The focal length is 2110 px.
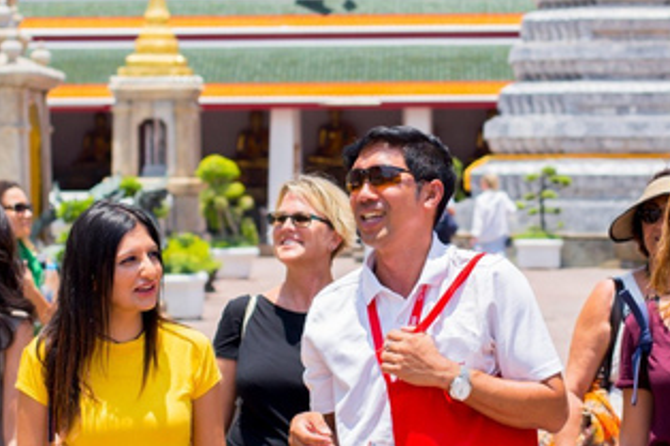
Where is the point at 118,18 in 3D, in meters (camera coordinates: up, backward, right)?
(3.82, -39.52, -4.03)

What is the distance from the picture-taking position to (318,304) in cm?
455

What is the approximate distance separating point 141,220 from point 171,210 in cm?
2150

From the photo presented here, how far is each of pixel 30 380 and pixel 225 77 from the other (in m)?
34.3

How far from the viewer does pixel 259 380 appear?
199 inches

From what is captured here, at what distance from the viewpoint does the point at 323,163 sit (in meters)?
41.5

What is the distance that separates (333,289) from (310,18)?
35171mm

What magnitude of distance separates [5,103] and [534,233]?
11.4m

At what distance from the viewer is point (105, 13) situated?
130 ft

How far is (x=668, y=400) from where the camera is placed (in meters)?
4.60

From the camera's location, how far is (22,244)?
815 cm

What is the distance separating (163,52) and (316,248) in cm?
2283

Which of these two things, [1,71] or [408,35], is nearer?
[1,71]

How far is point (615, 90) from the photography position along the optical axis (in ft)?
95.2

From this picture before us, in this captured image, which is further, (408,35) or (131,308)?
(408,35)

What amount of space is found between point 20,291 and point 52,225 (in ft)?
51.0

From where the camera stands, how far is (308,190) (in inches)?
209

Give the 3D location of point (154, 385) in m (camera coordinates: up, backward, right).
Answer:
(-0.34, -4.44, -0.38)

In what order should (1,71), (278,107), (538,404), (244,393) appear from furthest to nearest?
1. (278,107)
2. (1,71)
3. (244,393)
4. (538,404)

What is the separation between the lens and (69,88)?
126 ft

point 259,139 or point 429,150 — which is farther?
point 259,139

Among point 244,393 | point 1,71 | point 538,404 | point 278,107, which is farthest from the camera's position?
point 278,107

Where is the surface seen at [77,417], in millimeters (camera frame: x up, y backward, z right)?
(-399, -4390, -528)
